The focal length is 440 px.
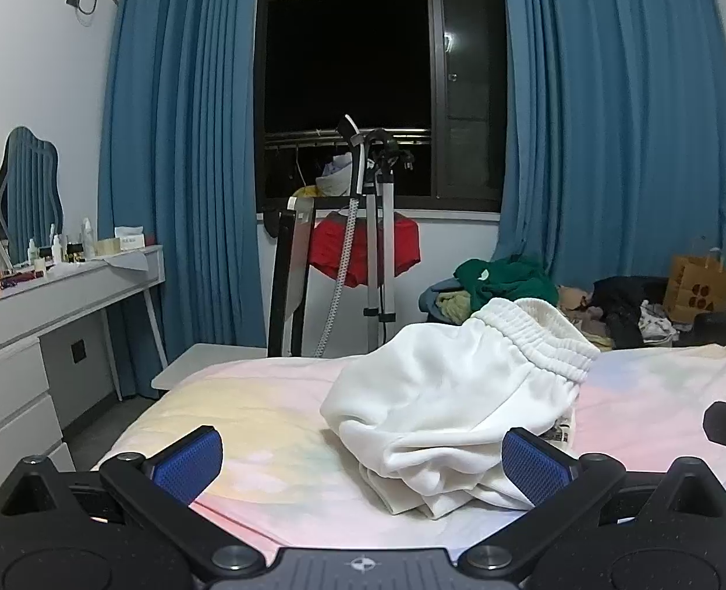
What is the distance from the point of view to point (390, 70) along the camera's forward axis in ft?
6.45

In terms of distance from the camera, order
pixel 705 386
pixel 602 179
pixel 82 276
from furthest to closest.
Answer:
pixel 602 179, pixel 82 276, pixel 705 386

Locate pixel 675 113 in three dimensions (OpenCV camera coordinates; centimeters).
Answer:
(152.9, -93.6, 162.4)

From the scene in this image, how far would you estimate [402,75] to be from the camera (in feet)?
6.44

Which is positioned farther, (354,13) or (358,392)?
(354,13)

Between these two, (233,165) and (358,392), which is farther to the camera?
(233,165)

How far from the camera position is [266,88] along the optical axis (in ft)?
6.72

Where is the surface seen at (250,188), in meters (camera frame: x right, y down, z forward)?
(-0.512, -0.491, 1.920)

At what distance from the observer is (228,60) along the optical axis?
69.80 inches

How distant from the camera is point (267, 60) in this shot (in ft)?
6.57

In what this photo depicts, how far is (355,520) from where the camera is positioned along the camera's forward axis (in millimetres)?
399

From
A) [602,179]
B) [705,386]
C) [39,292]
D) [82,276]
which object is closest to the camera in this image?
[705,386]

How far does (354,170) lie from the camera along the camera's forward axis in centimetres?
134.0

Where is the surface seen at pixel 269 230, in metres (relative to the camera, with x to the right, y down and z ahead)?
(-0.428, -0.298, 1.979)

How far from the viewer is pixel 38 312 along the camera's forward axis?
1.08 meters

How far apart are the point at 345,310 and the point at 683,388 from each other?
146.5 centimetres

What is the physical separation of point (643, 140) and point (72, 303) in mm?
2483

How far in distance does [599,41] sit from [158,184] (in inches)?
86.73

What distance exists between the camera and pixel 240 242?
1.94 m

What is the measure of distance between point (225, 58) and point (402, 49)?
855mm

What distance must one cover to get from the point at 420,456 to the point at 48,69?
2112mm

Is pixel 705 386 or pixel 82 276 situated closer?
pixel 705 386

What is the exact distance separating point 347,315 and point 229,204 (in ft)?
2.43
